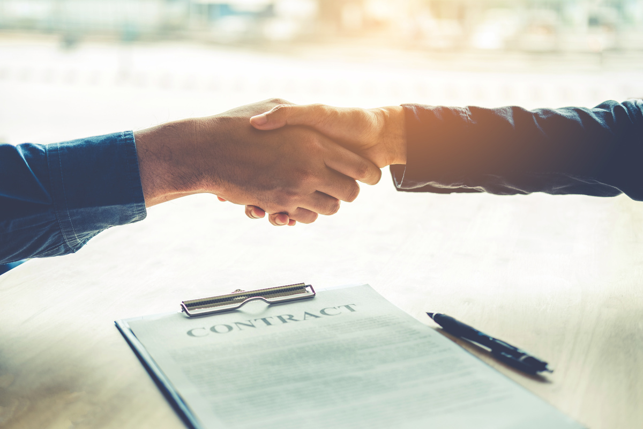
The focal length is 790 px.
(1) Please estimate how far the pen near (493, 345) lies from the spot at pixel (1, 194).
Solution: 0.454 metres
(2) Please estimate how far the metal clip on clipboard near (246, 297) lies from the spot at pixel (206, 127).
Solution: 0.215 metres
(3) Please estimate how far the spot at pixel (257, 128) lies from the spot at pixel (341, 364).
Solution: 0.343 metres
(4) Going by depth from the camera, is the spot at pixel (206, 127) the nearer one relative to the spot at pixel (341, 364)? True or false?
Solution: false
